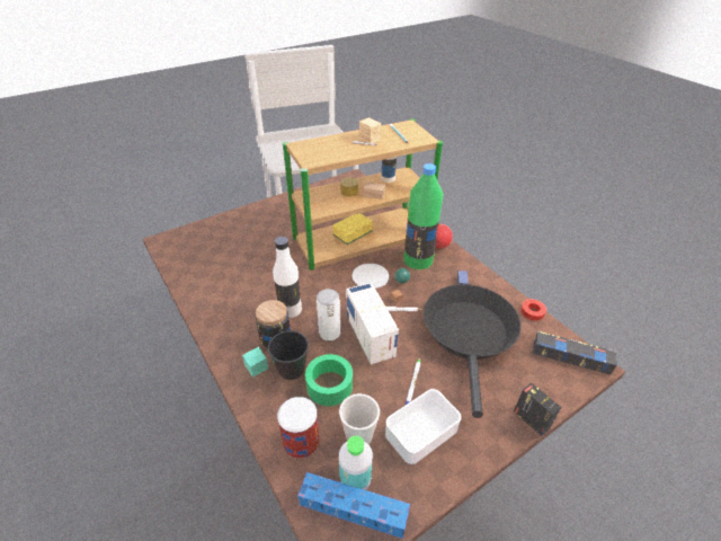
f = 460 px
depth at the coaster at (371, 275) = 1.32 metres
depth to the cube at (256, 362) = 1.04 metres
the spot at (683, 498) distance from viewpoint = 1.47 metres
the box at (536, 409) observed depth = 0.94 metres
viewer distance to the spot at (354, 256) = 1.39 metres
